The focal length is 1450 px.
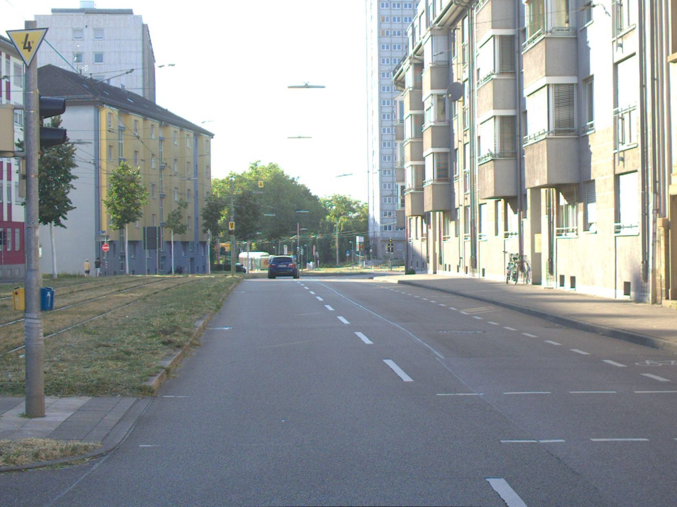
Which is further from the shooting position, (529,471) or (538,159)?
(538,159)

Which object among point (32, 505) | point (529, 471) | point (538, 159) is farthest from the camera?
point (538, 159)

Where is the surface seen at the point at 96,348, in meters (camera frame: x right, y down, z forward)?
(-3.48, 1.36, 20.88)

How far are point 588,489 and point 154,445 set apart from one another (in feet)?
12.1

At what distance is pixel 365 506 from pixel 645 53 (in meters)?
26.5

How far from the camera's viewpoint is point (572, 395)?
15.4 metres

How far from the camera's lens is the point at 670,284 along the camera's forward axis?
3161 centimetres

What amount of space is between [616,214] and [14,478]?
1114 inches

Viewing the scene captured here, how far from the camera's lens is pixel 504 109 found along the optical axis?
48968mm

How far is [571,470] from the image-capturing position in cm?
1022

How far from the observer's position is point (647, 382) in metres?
16.6

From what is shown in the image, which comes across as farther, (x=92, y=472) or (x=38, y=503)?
(x=92, y=472)

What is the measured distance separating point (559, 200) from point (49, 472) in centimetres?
3558

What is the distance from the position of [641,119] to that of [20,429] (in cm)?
2409

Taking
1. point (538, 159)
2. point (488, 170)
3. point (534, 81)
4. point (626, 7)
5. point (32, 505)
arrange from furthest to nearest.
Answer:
point (488, 170)
point (534, 81)
point (538, 159)
point (626, 7)
point (32, 505)

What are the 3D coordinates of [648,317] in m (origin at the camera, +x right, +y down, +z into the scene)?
(5.99, 1.22, 27.91)

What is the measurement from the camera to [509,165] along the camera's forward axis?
4903 centimetres

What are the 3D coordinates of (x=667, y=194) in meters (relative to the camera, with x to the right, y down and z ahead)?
(7.15, -1.28, 31.46)

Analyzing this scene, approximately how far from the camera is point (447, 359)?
19.8 m

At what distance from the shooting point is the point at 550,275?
46.9 metres

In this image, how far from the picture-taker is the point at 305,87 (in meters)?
59.6

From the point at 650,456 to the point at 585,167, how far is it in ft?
96.1

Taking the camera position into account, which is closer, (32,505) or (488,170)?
(32,505)
